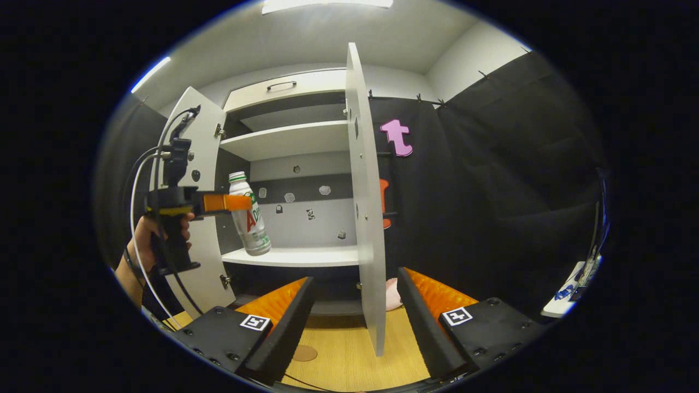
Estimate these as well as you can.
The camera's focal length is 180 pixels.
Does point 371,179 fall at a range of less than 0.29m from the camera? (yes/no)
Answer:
yes
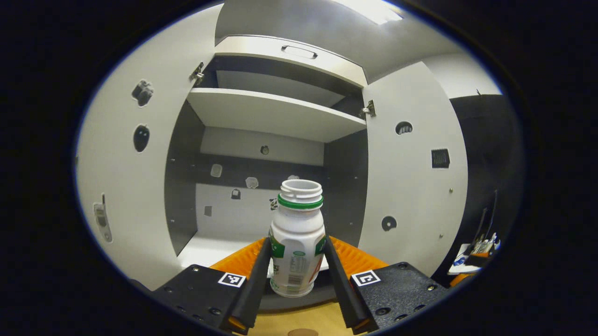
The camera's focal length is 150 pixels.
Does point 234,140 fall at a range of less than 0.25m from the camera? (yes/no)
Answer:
no
